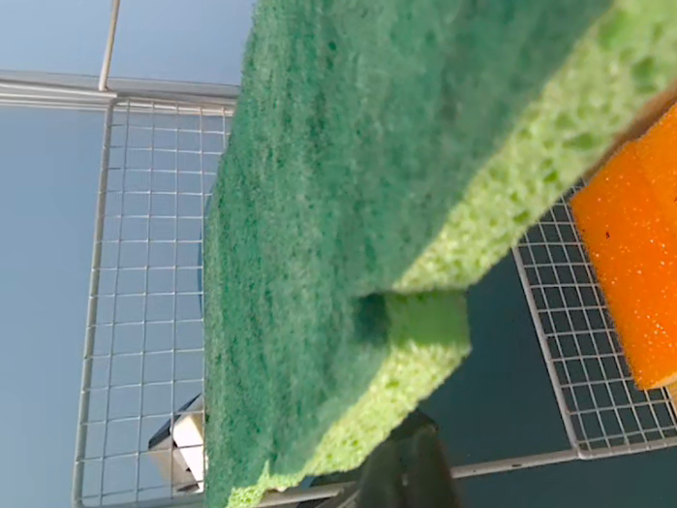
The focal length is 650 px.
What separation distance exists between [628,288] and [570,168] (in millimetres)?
350

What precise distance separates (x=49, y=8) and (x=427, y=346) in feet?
2.592

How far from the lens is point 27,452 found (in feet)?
2.758

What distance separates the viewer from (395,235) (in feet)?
0.308

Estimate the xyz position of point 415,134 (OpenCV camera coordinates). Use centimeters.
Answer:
(1.0, -1.5, 8.5)

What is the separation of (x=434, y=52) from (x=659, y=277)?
33.4cm

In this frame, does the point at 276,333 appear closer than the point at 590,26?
No

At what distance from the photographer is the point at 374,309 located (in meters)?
0.107

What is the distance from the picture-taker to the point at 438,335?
103 mm

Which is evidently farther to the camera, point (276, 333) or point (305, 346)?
point (276, 333)

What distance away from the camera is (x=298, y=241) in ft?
0.466

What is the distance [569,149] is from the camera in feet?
0.214

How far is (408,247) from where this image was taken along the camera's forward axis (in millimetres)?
91

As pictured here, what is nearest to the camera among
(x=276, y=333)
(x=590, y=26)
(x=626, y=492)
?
(x=590, y=26)

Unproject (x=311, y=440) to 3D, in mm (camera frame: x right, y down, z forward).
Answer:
(-5, 33, 141)

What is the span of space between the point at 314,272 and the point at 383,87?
0.159ft

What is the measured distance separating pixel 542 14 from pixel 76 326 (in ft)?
2.953

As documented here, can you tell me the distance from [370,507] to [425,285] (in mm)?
27

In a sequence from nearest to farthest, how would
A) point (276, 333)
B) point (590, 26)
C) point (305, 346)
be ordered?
point (590, 26) < point (305, 346) < point (276, 333)

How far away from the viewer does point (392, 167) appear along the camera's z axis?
0.093 meters

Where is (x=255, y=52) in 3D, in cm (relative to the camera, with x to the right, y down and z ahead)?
(-2.5, -5.7, 19.0)

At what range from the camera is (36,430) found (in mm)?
848
